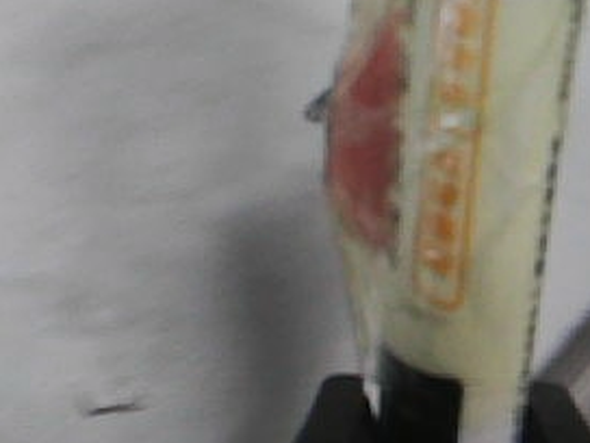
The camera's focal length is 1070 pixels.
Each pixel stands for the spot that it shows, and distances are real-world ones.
distance the spot at (428, 129) to the spot at (77, 33): 0.060 meters
point-to-point distance the spot at (450, 87)–the spot at (163, 309): 0.064 meters
estimated 3D distance, the spot at (257, 335) to the spot at (109, 424): 0.024 meters
depth of the spot at (77, 33): 0.150 meters
camera depth of the spot at (35, 407): 0.148 meters
range to the spot at (109, 424): 0.154 meters
measured depth of the spot at (163, 309): 0.155 meters
distance from camera to the spot at (450, 87): 0.108 meters
